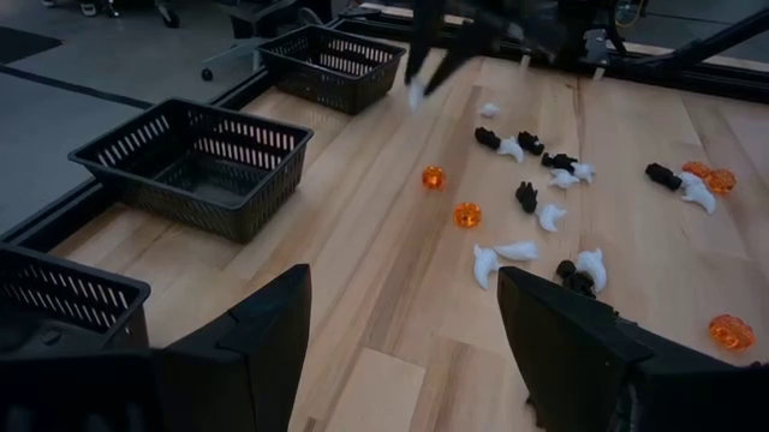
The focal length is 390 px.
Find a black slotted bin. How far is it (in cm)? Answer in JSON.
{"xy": [198, 162], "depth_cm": 37.9}
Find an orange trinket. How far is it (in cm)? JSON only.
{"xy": [733, 335], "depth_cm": 25.8}
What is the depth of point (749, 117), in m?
0.507
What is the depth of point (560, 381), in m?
0.080
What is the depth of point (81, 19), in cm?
303.1
